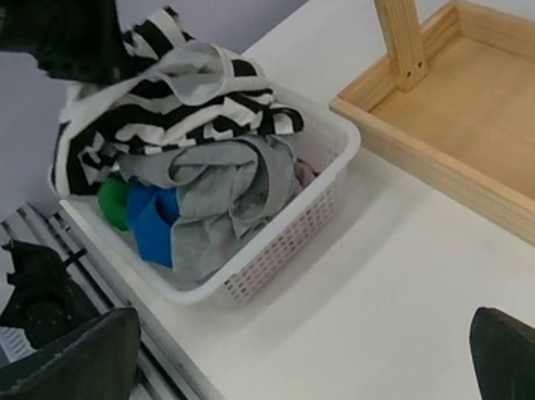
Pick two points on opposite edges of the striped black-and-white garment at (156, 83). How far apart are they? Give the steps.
Actual size ≈ 11.9 cm
Edges: (138, 25), (176, 148)
Size in the image = √((176 − 138)² + (148 − 25)²) = 129 px
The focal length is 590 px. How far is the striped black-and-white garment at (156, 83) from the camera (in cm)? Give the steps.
Depth = focal length × actual size ÷ size in the image = 590 × 11.9 ÷ 129 = 54.4 cm
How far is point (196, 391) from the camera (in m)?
0.619
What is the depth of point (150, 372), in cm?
64.5
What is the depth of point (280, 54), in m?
0.911
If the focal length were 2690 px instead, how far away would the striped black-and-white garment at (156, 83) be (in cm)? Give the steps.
Depth = focal length × actual size ÷ size in the image = 2690 × 11.9 ÷ 129 = 248.1 cm
